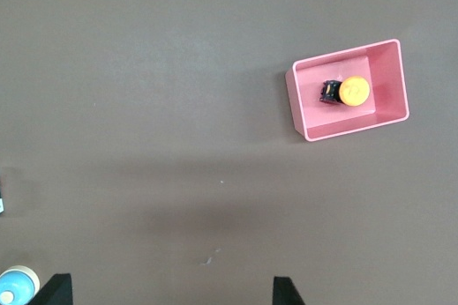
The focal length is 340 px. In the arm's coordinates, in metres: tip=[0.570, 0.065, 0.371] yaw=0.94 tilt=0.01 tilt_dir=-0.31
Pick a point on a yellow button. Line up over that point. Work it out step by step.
Yellow button: at (353, 89)
Where the gripper would land: (188, 169)
Gap right in the picture ≈ 0.217 m
Gap up in the picture ≈ 0.115 m
Picture right, in the arm's axes = (cos(yaw), sin(yaw)) = (cos(0.94), sin(0.94)) = (0.590, 0.808)
Picture up, in the arm's axes = (-sin(yaw), cos(yaw)) = (-0.808, 0.590)
Move = gap right · picture right + gap up · picture up = 0.217 · (0.590, 0.808) + 0.115 · (-0.808, 0.590) = (0.035, 0.243) m
Goal = tip + move = (0.570, 0.065) + (0.035, 0.243) = (0.605, 0.308) m
Distance to move = √(0.035² + 0.243²) = 0.246 m
Lined up before moving (within 0.02 m)? 0.246 ≥ 0.02, so no
